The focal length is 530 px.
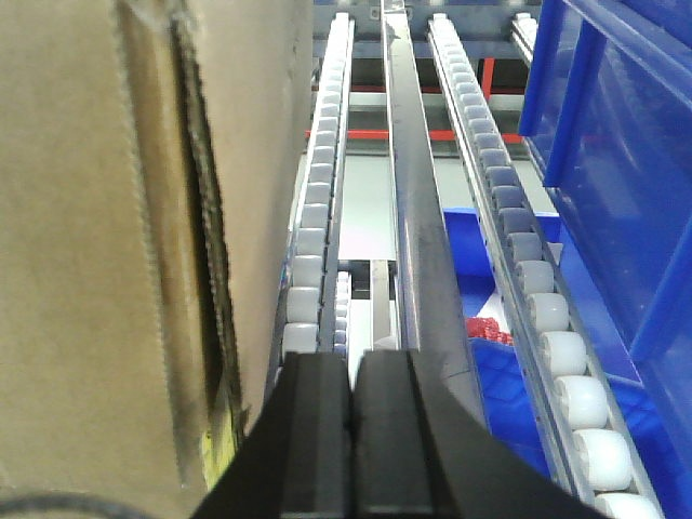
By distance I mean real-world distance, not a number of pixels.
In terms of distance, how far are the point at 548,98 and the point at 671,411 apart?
0.994ft

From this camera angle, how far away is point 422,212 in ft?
1.43

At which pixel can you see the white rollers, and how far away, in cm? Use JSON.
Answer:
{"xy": [308, 239], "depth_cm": 44.7}

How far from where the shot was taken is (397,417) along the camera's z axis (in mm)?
87

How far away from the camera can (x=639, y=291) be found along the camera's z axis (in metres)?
0.33

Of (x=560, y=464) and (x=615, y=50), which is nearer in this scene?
(x=560, y=464)

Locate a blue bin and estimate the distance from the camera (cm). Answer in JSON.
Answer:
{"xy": [627, 174], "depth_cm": 34.0}

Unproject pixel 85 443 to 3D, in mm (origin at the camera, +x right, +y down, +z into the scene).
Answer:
(-61, 47, 125)

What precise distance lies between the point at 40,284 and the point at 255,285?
72 millimetres

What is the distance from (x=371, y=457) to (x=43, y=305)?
6.9 cm

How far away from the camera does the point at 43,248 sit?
9.8cm

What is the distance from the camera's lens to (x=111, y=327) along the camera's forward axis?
108mm

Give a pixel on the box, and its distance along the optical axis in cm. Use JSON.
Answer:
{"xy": [120, 239], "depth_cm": 10.0}

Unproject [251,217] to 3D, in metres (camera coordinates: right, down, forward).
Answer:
(-0.027, -0.006, 0.151)

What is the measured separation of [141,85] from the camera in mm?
87

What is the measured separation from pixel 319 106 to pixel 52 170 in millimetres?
568

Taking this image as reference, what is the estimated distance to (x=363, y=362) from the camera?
10.2 centimetres

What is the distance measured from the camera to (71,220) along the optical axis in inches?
3.77

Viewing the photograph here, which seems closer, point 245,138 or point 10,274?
point 10,274

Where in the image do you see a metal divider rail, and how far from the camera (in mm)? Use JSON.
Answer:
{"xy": [416, 216], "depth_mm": 432}

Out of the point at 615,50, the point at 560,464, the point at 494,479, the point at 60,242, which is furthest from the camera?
the point at 615,50
